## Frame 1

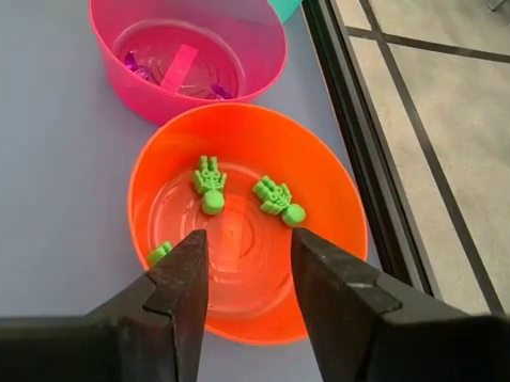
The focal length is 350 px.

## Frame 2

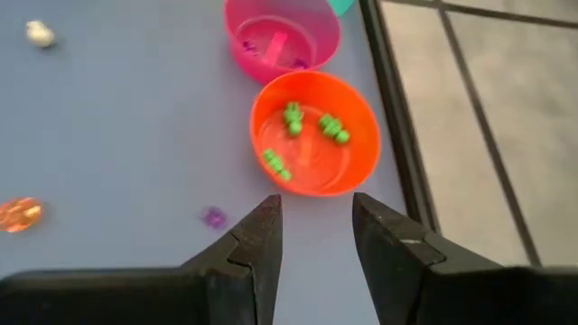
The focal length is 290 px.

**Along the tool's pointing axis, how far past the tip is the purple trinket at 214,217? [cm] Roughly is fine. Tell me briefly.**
Estimated 12 centimetres.

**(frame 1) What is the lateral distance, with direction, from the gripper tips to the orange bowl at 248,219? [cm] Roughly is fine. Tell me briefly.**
Probably 1 centimetre to the right.

